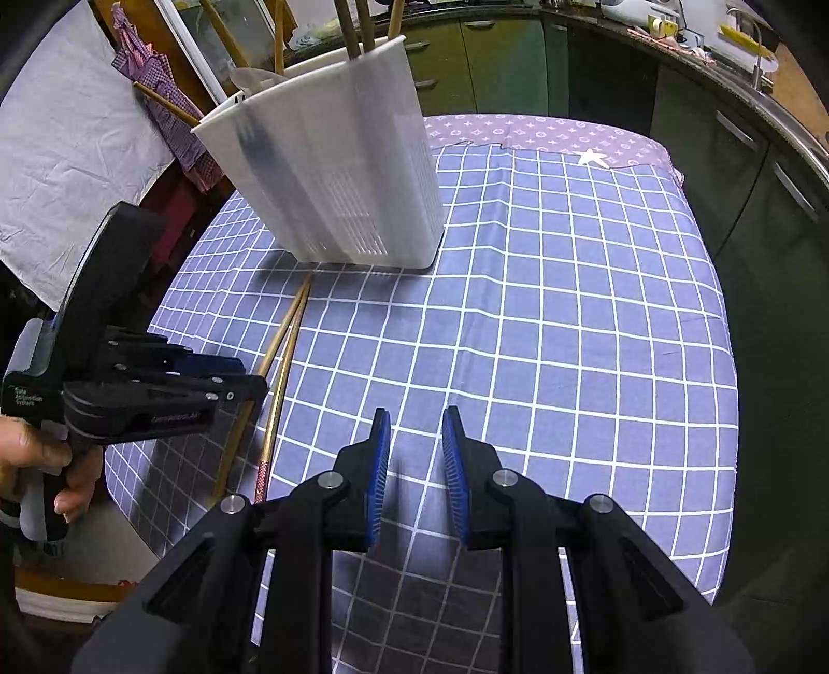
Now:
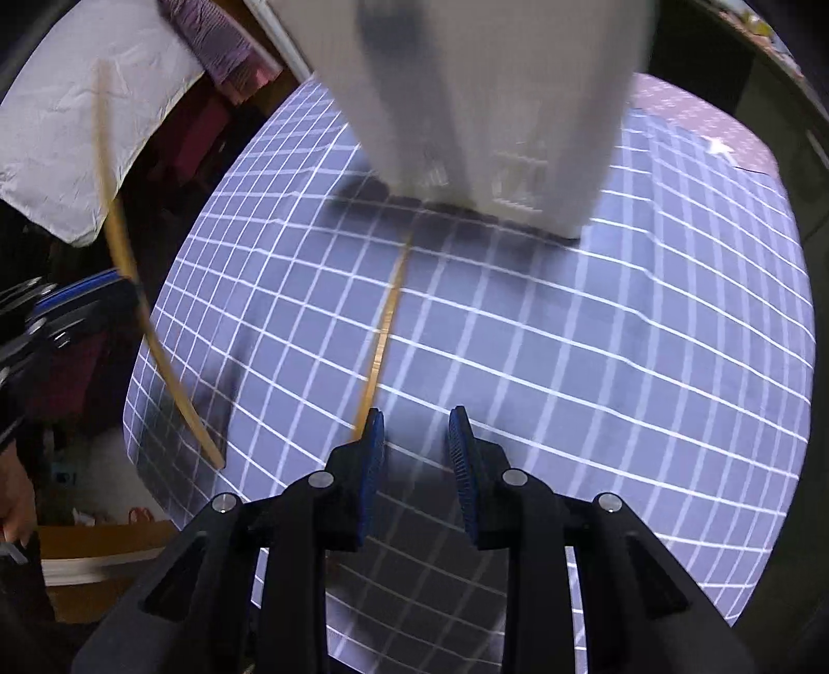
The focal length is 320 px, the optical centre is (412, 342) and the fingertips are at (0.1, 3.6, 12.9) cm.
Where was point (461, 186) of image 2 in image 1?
[334, 246]
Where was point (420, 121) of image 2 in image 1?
[292, 204]
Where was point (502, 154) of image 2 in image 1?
[342, 216]
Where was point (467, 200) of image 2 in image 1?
[344, 257]
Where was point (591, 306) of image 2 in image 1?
[441, 315]
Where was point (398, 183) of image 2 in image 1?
[297, 252]
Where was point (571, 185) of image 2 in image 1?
[391, 227]
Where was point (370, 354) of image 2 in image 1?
[277, 376]
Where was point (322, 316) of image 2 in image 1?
[249, 354]
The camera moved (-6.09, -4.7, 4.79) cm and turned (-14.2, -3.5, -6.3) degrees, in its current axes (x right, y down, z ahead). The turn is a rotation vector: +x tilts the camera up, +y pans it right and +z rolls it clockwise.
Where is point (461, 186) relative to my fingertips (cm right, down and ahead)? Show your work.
In image 1: (334, 246)
Lens distortion: too large to triangulate
Depth by eye ~ 15.9 cm
Right of the camera ~ 2.7 cm
Down from the camera ~ -8.5 cm
Offset = (right, down, depth) - fingertips = (2.7, -8.5, 15.9) - (0.1, 3.6, 12.9) = (2.6, -12.1, 3.0) cm
Would the fingertips close on that exact spot? no
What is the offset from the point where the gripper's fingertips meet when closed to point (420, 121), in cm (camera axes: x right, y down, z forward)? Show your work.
In image 1: (292, 204)
Lens distortion: too large to triangulate
Depth by eye ~ 11.9 cm
Right of the camera ~ 0.4 cm
Down from the camera ~ -10.0 cm
Offset = (right, down, depth) - fingertips = (0.4, -10.0, 11.9) - (0.1, 3.6, 12.9) = (0.3, -13.6, -1.0) cm
Would the fingertips close on that exact spot? no
